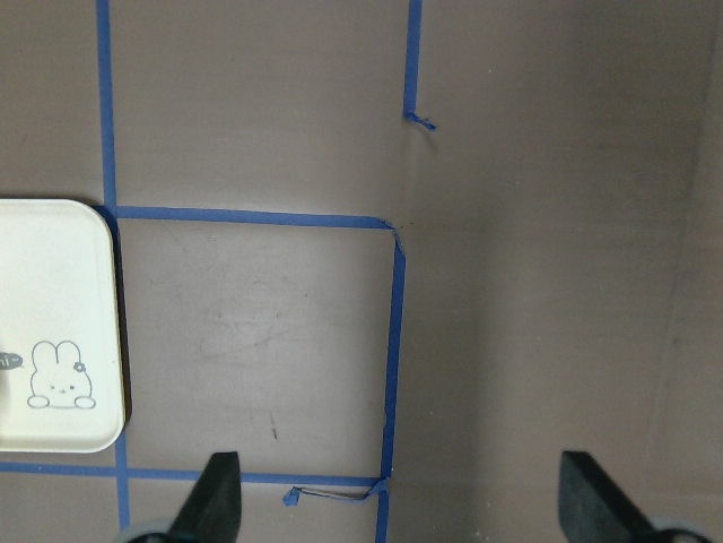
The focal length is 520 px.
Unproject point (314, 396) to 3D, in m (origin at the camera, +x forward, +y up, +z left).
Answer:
(0.462, -0.108, 0.044)

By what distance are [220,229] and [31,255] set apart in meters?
0.160

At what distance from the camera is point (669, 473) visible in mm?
480

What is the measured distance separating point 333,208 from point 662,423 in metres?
0.350

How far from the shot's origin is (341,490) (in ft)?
1.576

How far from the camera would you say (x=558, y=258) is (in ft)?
1.441

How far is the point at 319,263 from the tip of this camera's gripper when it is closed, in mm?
291

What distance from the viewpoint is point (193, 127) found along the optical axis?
0.417 meters

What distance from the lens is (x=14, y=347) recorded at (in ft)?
1.476

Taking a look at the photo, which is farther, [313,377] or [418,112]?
[313,377]

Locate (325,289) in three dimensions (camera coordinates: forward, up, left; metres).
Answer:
(0.443, -0.013, 0.032)

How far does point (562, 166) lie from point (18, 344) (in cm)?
48.1

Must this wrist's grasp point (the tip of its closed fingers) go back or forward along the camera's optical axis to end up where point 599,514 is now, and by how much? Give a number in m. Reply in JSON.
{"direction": "back", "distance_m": 0.039}

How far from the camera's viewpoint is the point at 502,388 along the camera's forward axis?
0.462 meters

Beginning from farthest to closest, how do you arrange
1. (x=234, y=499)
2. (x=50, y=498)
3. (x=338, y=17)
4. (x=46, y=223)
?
(x=50, y=498)
(x=46, y=223)
(x=338, y=17)
(x=234, y=499)

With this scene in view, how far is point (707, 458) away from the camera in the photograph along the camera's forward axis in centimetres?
47.7

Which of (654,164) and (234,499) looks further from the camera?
(654,164)

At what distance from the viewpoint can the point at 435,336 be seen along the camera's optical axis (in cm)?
45.2

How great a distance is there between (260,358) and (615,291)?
309 mm

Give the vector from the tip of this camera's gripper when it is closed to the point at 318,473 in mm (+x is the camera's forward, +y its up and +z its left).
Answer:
(317, -124, 55)

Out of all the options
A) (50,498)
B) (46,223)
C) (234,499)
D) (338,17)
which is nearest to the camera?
(234,499)

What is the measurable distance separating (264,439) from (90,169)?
0.891 feet

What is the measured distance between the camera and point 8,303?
443 millimetres

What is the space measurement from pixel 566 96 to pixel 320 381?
0.311 m

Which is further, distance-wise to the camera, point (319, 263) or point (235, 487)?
point (319, 263)

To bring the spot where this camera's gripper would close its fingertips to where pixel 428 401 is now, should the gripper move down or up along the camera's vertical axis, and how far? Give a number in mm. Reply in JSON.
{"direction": "down", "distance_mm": 55}

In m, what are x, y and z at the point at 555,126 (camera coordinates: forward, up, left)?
(0.418, 0.118, -0.152)
